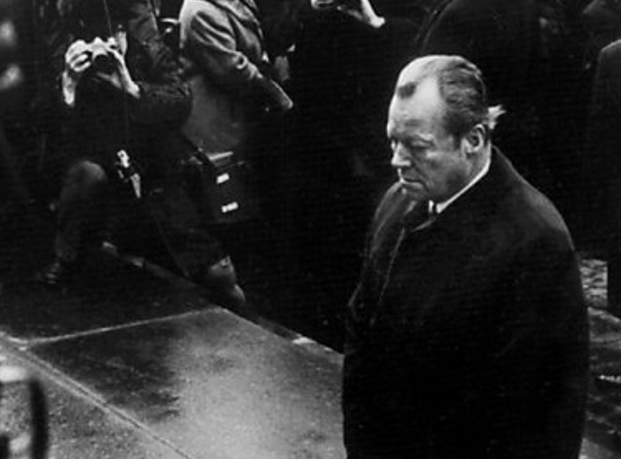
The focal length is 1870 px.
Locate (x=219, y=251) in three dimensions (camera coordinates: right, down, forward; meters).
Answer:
(-0.33, 0.08, 6.87)

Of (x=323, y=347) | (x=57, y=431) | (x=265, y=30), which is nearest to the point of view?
(x=57, y=431)

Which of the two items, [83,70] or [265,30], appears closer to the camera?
[83,70]

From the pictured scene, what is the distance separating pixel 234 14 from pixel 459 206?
10.1 ft

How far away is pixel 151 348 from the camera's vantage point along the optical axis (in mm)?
5910

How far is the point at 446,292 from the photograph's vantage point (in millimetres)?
3842

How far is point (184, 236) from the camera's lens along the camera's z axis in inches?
268

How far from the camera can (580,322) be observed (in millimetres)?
3876

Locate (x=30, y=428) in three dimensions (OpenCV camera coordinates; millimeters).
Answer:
(-144, 103, 959)

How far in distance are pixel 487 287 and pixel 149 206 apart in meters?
3.15

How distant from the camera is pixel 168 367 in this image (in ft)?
18.9

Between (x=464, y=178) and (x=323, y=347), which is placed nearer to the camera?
(x=464, y=178)

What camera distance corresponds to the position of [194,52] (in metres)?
6.74

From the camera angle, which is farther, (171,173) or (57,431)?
(171,173)

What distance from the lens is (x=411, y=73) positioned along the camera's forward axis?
400 cm

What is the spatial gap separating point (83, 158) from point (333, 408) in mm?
1542

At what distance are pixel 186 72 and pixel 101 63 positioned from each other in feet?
1.72

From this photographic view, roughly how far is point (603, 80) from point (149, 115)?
1.56 m

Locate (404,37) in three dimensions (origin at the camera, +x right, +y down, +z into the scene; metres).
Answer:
(0.34, -0.69, 6.75)

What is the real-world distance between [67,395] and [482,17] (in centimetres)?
190

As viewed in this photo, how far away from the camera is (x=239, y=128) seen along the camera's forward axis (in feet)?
22.7

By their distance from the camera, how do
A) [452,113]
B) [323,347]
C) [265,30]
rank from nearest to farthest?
[452,113] → [323,347] → [265,30]

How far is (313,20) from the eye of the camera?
6863mm
